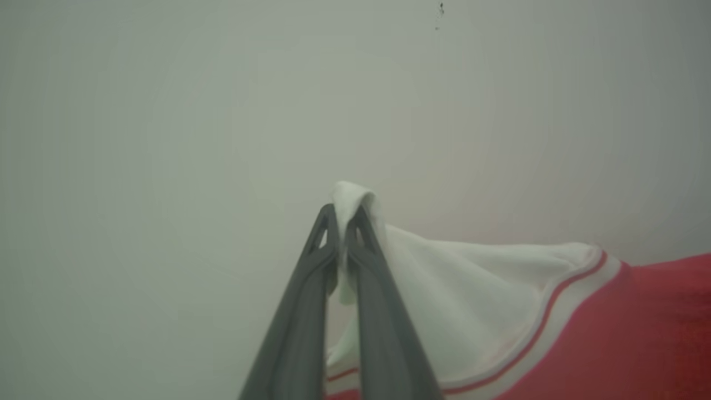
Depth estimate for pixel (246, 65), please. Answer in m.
Approx. 0.306m.
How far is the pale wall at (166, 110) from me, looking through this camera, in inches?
Approx. 11.7in.
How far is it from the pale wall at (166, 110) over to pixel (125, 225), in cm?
Approx. 13.6cm.
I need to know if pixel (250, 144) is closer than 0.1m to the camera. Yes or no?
No.
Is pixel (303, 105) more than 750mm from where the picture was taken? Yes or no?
No.
